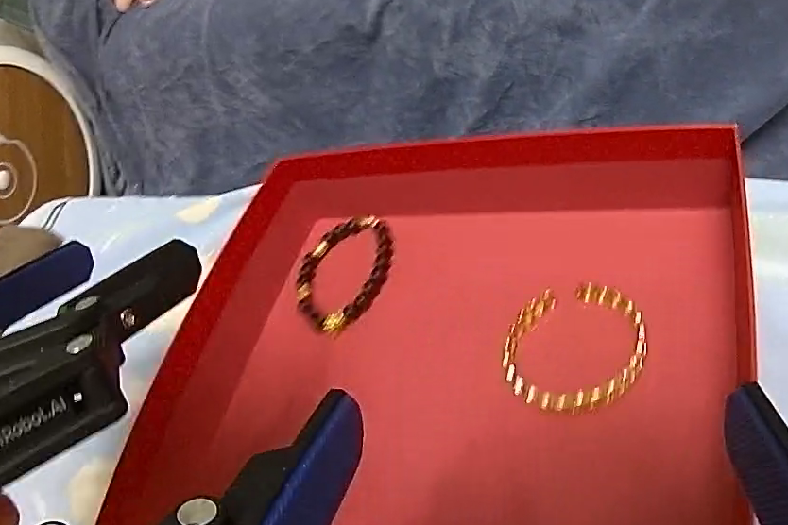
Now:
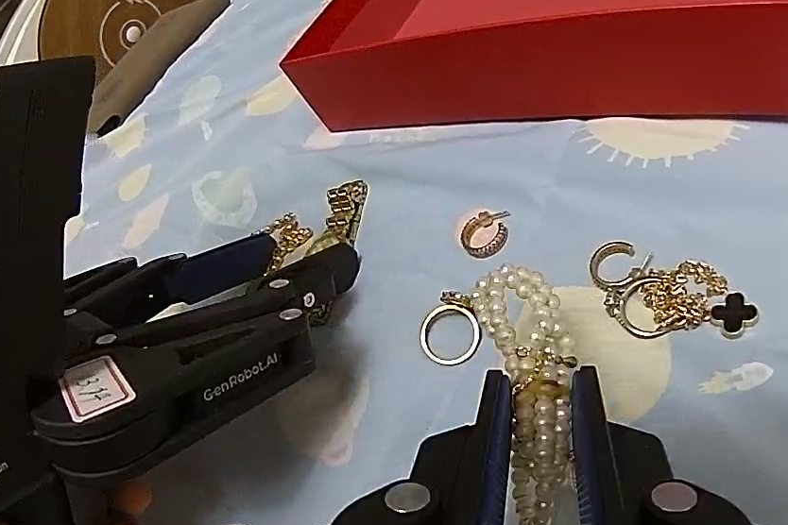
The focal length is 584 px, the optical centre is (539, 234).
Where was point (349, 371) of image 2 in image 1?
out of view
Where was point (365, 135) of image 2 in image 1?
out of view
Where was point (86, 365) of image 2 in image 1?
moved
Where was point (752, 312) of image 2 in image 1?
out of view
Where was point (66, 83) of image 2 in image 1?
moved
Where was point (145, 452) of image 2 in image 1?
on the gripper
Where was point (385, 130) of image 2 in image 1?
out of view
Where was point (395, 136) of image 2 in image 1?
out of view
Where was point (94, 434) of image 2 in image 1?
on the gripper
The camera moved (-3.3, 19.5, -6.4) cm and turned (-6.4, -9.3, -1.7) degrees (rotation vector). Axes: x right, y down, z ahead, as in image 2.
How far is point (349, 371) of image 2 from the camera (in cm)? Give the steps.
Same point in image 1: out of view, so can't triangulate
Estimated depth ~ 19.4 cm
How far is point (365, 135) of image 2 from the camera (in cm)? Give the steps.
Same point in image 1: out of view, so can't triangulate
Estimated depth ~ 27.9 cm
